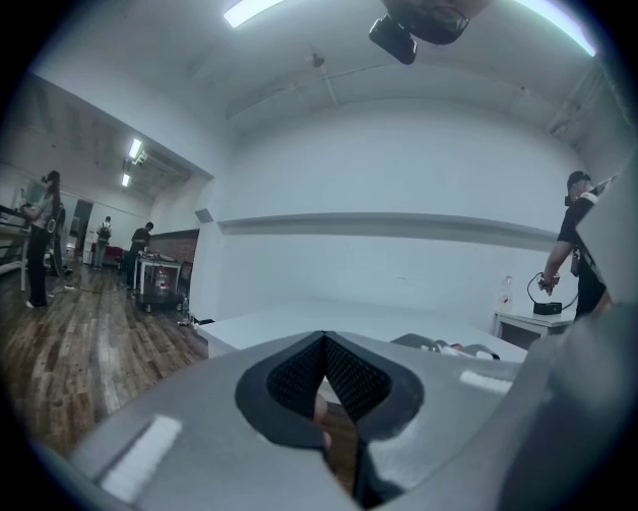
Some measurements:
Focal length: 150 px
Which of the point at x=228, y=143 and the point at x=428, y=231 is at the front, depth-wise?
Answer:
the point at x=428, y=231
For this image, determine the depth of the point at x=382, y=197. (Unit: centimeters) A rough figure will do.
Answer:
107 centimetres
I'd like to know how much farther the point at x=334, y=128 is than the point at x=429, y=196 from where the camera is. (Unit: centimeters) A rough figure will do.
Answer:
40 centimetres
